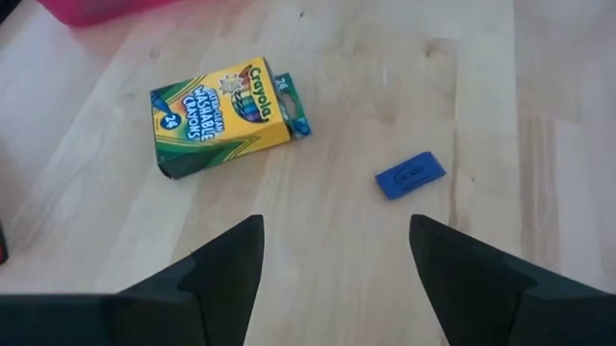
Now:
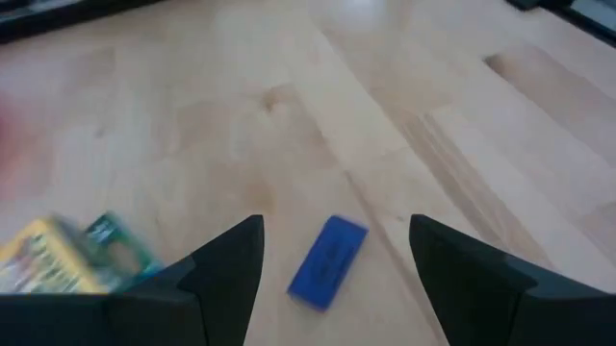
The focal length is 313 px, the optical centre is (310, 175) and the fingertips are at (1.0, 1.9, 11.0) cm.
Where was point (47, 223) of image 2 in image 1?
[261, 62]
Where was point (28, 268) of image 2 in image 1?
[246, 83]
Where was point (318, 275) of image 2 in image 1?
[397, 179]
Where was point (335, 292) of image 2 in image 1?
[402, 195]
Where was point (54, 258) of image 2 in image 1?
[260, 85]
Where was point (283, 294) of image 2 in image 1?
[370, 178]
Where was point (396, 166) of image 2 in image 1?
[495, 147]
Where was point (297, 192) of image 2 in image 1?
[414, 124]
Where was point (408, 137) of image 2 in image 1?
[520, 131]
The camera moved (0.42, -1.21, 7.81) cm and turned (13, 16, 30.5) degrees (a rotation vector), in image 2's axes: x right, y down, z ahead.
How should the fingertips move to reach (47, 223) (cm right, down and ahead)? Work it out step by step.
Same point in image 1: (261, 62)
Lens distortion: small
With the camera's turn undone = (261, 62) rotated by (-13, -16, -30.5) degrees = (136, 193)
Shift in x = 136 - 47 = 89 px
Pixels from centre = 136 - 310 = -174 px
Depth = (focal length * move right - pixels from centre * move ahead) / shift = (313 * 0.42 - (-174) * 7.81) / 89 = (131.46 - (-1358.94)) / 89 = 1490.4 / 89 = 16.7 cm
Right of the camera ~ -14.2 cm
Down from the camera ~ 2.6 cm
From the fingertips = (right, down, depth) - fingertips = (-14.2, 2.6, 16.7) - (1.0, 1.9, 11.0) = (-15.2, 0.7, 5.7) cm
Between the fingers? no
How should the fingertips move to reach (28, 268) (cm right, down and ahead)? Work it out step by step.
Same point in image 1: (246, 83)
Lens distortion: small
With the camera's turn undone = (246, 83) rotated by (-13, -16, -30.5) degrees = (130, 220)
Shift in x = 130 - 28 = 102 px
Pixels from centre = 130 - 310 = -180 px
Depth = (focal length * move right - pixels from centre * move ahead) / shift = (313 * 0.42 - (-180) * 7.81) / 102 = (131.46 - (-1405.8)) / 102 = 1537.26 / 102 = 15.1 cm
Right of the camera ~ -13.8 cm
Down from the camera ~ 4.6 cm
From the fingertips = (right, down, depth) - fingertips = (-13.8, 4.6, 15.1) - (1.0, 1.9, 11.0) = (-14.8, 2.7, 4.1) cm
Between the fingers? no
